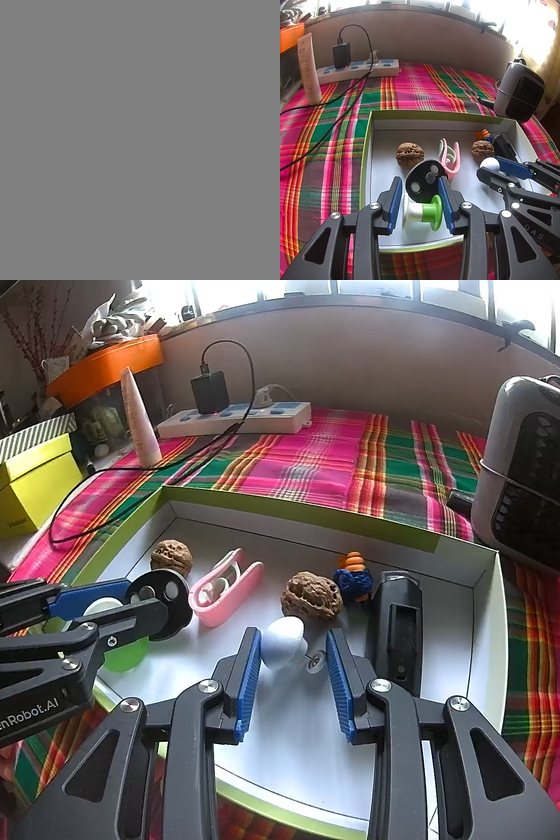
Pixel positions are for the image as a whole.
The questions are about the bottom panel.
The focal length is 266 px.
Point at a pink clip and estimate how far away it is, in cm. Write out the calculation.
Position in the image: (224, 592)
Endpoints: (210, 571), (242, 603)
Size in the image = √((242 − 210)² + (603 − 571)²) = 45 px
Actual size ≈ 2.6 cm
Distance = focal length × actual size ÷ size in the image = 266 × 2.6 ÷ 45 = 15.4 cm
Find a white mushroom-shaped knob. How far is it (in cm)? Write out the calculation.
Position in the image: (282, 642)
Endpoints: (272, 623), (293, 660)
Size in the image = √((293 − 272)² + (660 − 623)²) = 43 px
Actual size ≈ 1.9 cm
Distance = focal length × actual size ÷ size in the image = 266 × 1.9 ÷ 43 = 11.8 cm
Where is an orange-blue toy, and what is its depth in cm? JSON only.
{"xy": [354, 575], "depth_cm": 13.2}
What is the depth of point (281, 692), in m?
0.118
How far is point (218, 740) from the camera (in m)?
0.065
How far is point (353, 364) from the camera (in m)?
0.345
